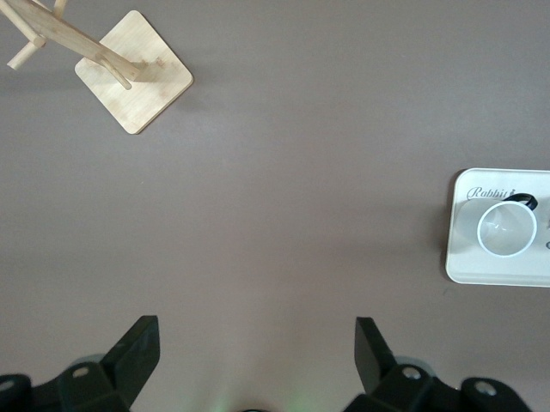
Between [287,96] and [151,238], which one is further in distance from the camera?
[151,238]

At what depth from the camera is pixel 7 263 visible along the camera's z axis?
67.3 cm

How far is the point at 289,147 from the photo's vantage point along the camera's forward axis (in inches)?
24.42

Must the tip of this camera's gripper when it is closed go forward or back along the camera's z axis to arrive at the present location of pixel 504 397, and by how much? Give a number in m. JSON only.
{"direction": "back", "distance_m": 0.072}

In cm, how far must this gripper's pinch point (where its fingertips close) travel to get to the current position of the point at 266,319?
53.1

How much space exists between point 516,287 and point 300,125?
0.526m

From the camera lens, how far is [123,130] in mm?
627

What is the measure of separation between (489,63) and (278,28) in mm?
380

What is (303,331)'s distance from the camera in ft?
2.204

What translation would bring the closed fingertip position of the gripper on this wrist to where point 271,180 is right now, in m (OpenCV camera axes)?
(0.000, -0.117, 0.466)

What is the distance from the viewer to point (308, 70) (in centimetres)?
59.9

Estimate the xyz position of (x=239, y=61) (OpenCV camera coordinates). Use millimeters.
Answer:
(-70, -269, 601)

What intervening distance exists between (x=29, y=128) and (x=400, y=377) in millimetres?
767

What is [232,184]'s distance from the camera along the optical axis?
24.96 inches

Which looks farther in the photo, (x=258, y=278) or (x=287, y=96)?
(x=258, y=278)

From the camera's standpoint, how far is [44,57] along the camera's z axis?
614 mm

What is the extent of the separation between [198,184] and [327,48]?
13.47 inches

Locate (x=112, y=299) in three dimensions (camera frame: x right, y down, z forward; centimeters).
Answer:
(-33.9, 18.5, 67.7)

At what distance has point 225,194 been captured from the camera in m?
0.637

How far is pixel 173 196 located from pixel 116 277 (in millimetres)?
206

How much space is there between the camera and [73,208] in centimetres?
65.2

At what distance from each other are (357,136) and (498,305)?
1.432 ft

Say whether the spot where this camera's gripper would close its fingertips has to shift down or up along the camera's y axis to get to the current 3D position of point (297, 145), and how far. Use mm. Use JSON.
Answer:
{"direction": "up", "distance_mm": 182}

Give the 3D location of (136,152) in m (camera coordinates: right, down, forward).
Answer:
(-0.270, -0.109, 0.632)
